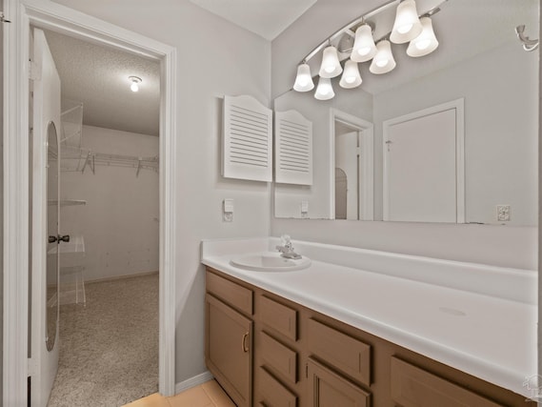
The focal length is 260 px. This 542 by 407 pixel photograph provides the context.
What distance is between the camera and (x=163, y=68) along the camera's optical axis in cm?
159

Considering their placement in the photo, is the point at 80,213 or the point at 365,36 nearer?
the point at 365,36

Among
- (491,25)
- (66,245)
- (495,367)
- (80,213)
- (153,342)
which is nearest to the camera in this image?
(495,367)

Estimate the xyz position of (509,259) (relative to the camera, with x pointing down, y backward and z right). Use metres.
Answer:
(0.21, -0.95, 0.87)

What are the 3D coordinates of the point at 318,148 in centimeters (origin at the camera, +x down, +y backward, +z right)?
(-37, -174, 32)

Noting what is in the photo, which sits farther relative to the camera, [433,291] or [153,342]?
[153,342]

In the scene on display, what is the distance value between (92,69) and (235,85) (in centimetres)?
153

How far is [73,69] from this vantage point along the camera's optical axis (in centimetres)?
239

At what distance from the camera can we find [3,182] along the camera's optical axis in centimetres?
113

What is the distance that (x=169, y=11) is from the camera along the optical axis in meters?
1.59

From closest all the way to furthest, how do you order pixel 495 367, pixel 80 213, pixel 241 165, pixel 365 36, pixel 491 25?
pixel 495 367, pixel 491 25, pixel 365 36, pixel 241 165, pixel 80 213

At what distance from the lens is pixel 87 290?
3.54m

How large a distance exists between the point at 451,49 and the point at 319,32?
889mm

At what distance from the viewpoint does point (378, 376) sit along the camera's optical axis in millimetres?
732

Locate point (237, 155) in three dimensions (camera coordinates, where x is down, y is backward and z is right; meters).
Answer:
(-0.33, -1.80, -0.23)

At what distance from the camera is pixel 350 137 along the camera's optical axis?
1.50 meters

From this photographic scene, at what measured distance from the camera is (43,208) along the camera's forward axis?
132cm

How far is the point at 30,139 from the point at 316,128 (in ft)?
5.17

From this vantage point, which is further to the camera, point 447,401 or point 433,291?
point 433,291

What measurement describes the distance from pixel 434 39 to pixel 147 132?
425cm

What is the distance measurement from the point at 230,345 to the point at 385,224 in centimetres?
104

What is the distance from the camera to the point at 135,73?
249 cm

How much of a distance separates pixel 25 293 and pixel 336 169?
1.69 m
